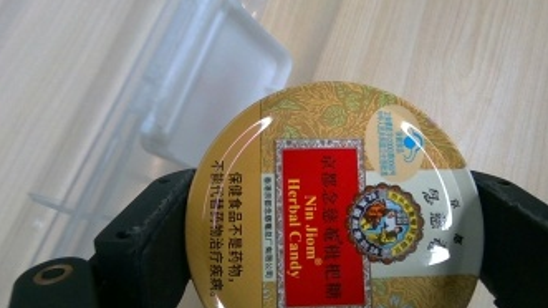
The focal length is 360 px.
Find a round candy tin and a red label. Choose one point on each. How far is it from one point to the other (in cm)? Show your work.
Round candy tin: at (336, 242), depth ≈ 7.8 cm
Red label: at (323, 265), depth ≈ 7.8 cm
Gap across the image ≈ 0.6 cm
Depth gap = 7.8 - 7.8 = 0.0 cm
Distance = sqrt(gap across the image^2 + depth gap^2) = sqrt(0.6^2 + 0.0^2) = 0.6 cm
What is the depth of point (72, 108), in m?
0.216
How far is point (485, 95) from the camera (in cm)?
22.9
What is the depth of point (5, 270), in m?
0.194
